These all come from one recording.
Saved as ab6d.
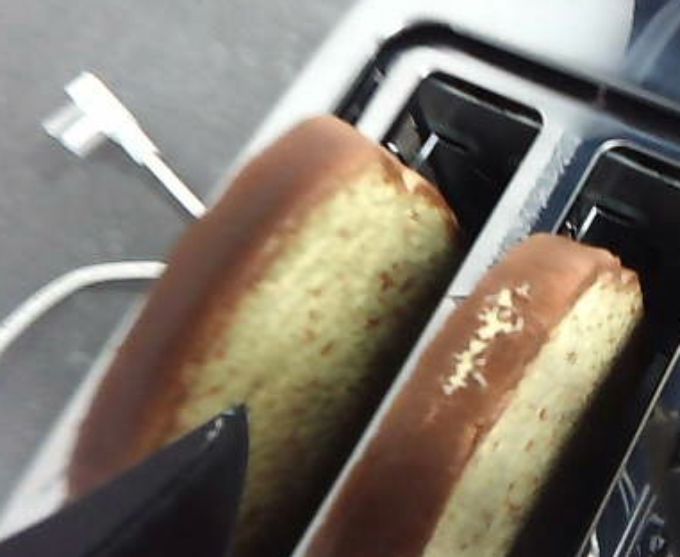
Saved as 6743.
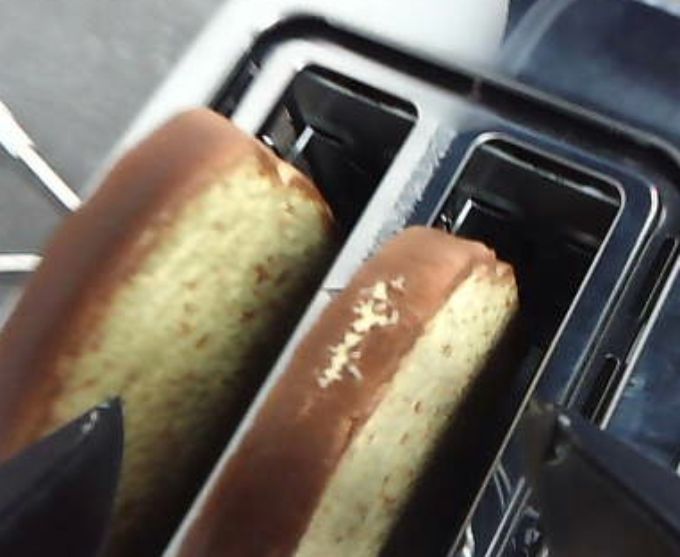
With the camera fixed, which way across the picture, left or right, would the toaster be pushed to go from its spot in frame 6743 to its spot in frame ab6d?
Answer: Right
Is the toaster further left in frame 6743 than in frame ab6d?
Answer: Yes
